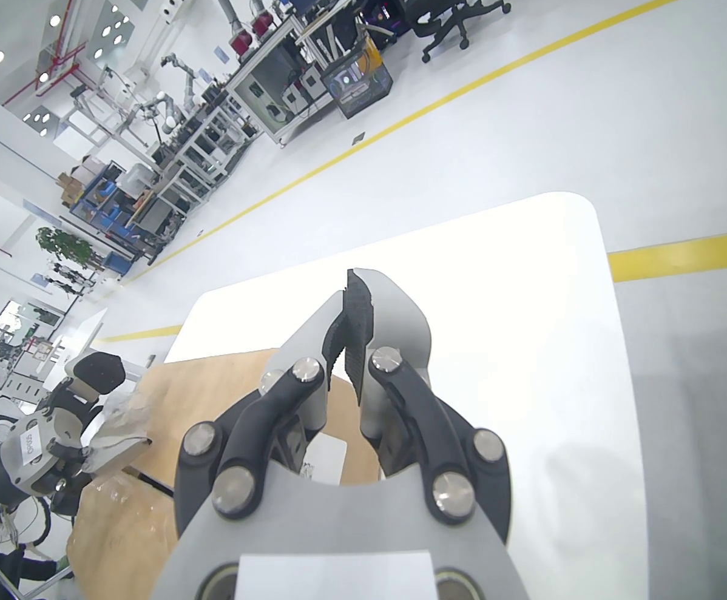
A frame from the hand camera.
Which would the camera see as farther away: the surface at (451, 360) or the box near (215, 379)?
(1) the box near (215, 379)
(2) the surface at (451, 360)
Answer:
(2)
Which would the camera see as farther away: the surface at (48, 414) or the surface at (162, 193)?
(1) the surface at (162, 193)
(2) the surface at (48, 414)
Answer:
(1)
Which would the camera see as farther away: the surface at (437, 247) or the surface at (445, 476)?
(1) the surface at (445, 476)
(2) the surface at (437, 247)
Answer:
(2)
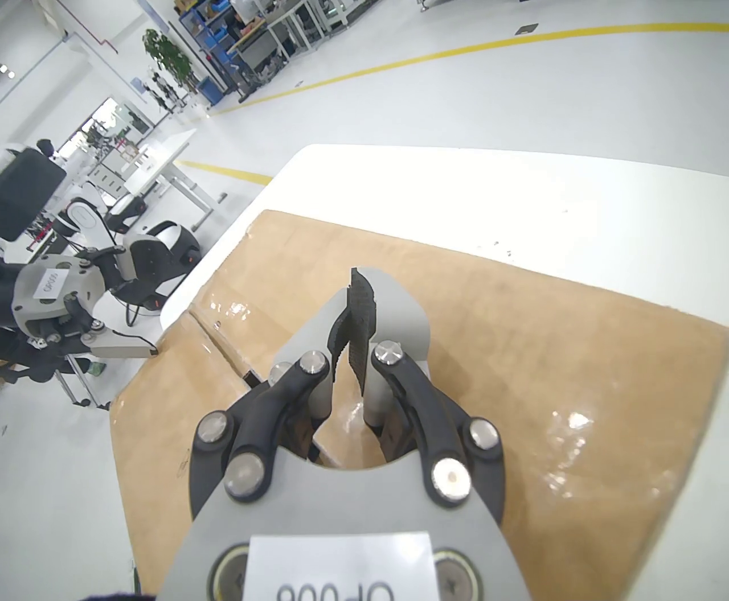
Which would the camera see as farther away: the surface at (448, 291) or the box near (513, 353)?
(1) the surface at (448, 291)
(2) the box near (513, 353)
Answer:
(1)
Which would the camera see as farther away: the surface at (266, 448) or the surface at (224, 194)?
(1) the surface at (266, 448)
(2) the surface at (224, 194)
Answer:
(2)
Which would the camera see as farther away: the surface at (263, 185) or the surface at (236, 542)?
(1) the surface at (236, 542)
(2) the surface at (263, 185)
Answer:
(2)
